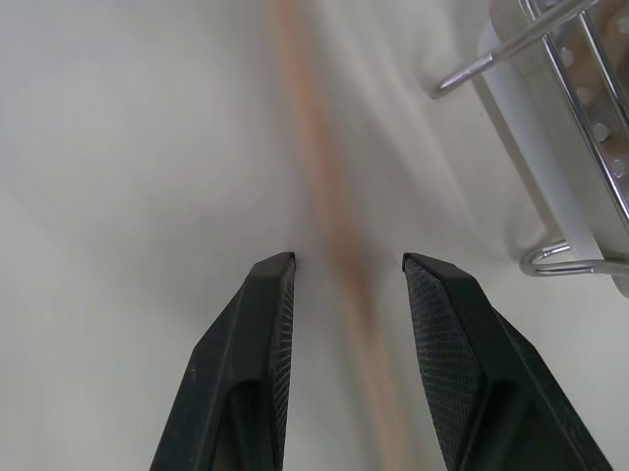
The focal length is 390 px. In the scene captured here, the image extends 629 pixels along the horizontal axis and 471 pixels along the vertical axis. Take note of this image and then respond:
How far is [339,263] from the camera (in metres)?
0.10

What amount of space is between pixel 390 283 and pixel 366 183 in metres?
0.03

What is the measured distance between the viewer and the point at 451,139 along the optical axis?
10.6cm

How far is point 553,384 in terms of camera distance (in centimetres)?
6.0

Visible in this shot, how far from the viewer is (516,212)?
0.356 ft

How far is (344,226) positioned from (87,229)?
0.07 meters

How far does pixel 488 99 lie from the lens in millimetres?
106

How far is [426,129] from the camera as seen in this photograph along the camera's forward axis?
10.6 cm

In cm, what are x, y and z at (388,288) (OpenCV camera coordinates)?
(2.0, 1.3, 10.3)

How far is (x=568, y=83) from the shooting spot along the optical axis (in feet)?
0.27

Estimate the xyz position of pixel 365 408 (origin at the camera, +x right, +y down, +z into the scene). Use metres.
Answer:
(0.013, 0.043, 0.099)

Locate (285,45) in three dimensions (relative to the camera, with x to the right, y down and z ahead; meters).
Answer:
(-0.007, -0.050, 0.099)

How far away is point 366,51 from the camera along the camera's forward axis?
102 mm

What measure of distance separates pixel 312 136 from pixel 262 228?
2.7 centimetres

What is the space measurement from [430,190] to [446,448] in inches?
2.47

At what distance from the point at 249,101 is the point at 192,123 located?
15 mm

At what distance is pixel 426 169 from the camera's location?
10.6 centimetres

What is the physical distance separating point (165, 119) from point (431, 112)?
0.231ft
